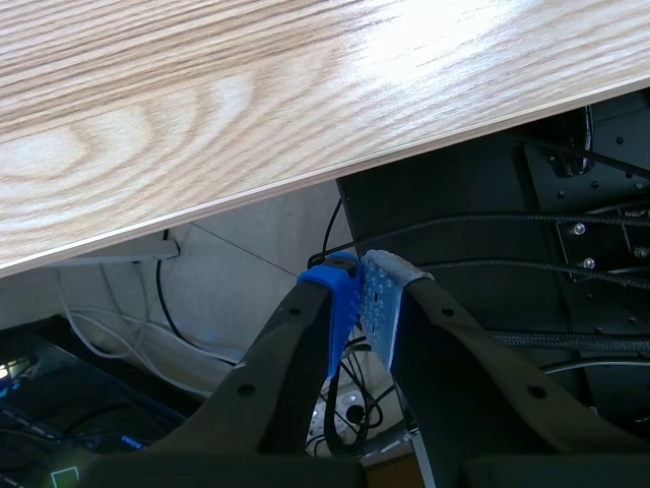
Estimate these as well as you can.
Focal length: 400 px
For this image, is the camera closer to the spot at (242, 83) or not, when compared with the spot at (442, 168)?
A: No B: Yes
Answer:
B
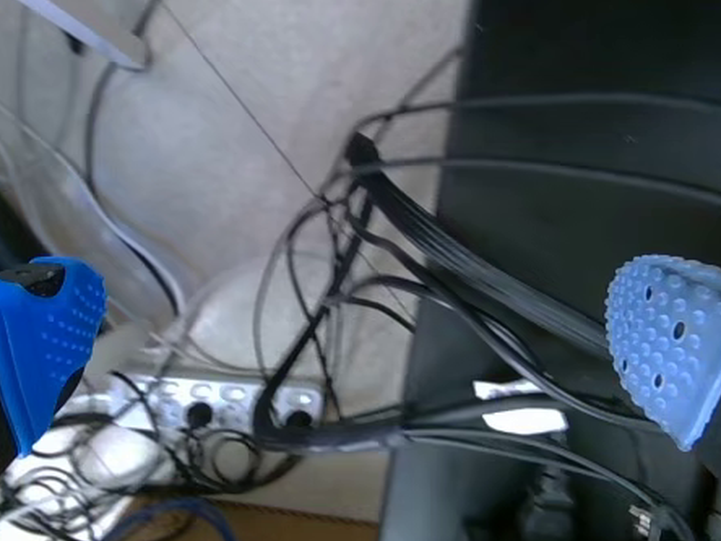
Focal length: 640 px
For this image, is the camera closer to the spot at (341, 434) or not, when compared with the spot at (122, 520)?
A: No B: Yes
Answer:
B
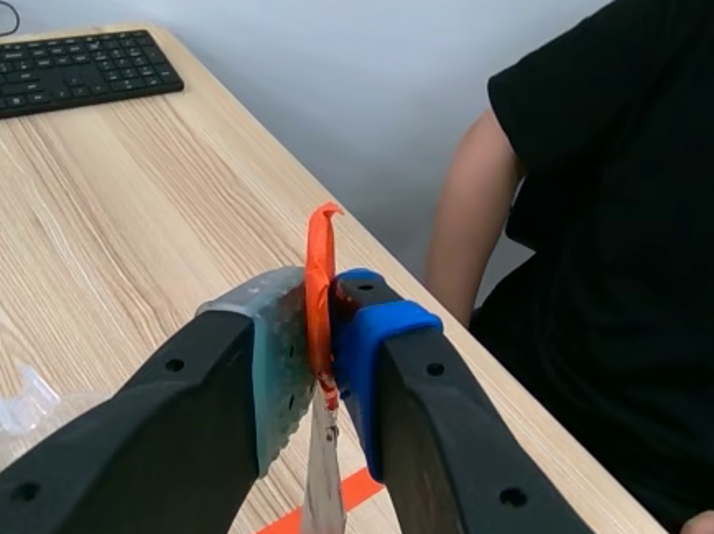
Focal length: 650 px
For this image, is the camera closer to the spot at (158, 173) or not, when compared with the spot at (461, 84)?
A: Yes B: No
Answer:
A
